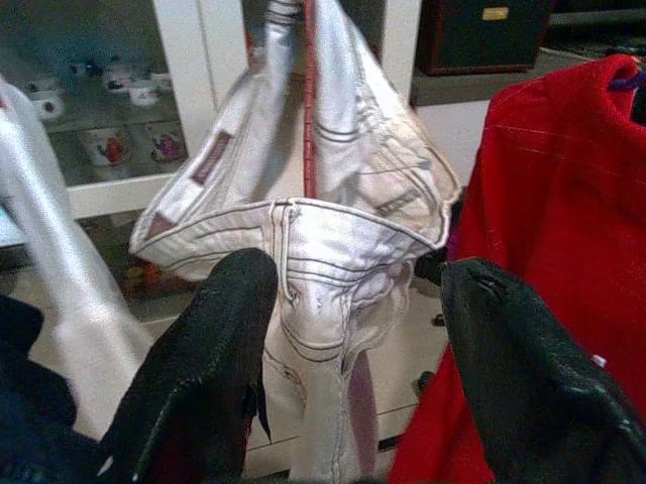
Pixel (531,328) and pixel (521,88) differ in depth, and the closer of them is pixel (531,328).
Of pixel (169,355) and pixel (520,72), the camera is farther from pixel (520,72).
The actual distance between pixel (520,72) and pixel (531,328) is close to 1.052 meters.
